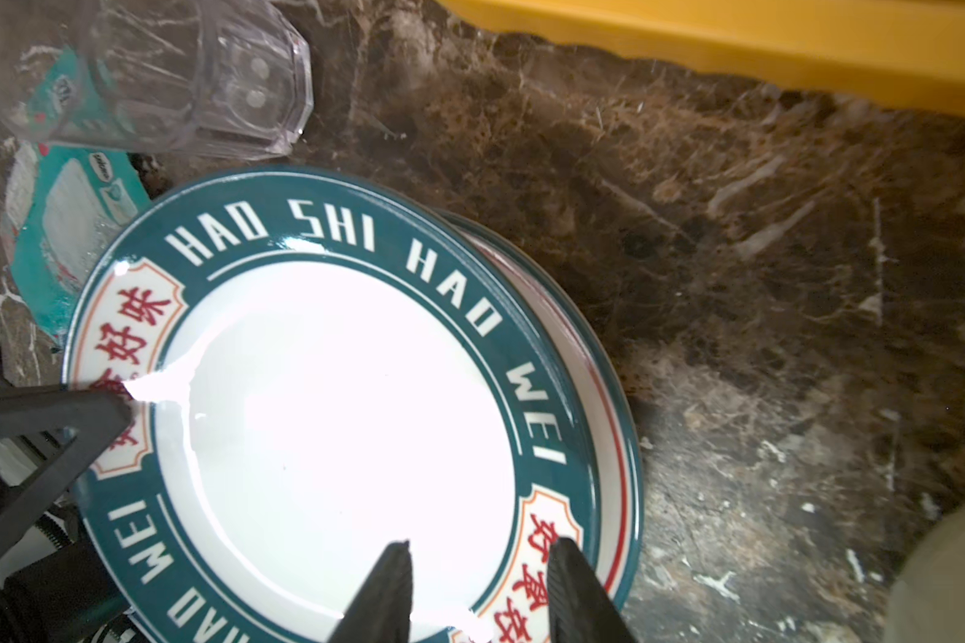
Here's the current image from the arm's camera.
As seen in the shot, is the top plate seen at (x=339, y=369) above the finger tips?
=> yes
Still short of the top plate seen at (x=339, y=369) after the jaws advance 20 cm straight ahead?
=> no
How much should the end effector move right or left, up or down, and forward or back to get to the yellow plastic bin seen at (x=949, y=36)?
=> right 6.6 cm, then up 9.6 cm, then forward 0.6 cm
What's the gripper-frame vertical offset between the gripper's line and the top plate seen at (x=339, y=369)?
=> up 0.5 cm
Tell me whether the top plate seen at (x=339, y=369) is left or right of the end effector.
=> left
